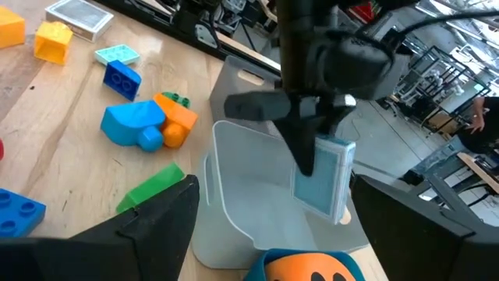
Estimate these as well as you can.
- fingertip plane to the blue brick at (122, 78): 24.7 cm
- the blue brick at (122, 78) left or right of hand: Left
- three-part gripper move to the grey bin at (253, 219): 0.8 cm left, then 14.3 cm down, then 16.3 cm forward
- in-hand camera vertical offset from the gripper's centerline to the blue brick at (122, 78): 1.8 cm up
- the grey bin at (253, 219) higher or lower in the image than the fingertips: Lower
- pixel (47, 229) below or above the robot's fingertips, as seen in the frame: Below
